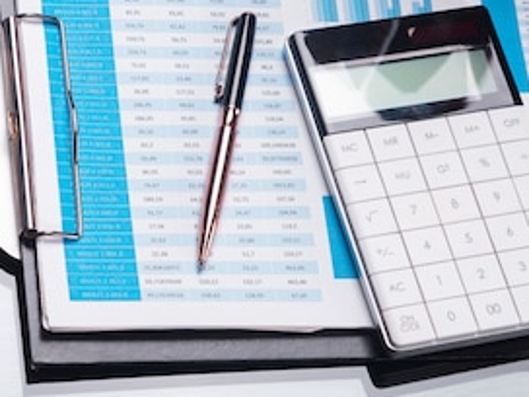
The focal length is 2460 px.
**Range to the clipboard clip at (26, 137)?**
approx. 111 cm

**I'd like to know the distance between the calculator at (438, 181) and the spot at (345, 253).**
approx. 5 cm

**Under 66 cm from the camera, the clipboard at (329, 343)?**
no

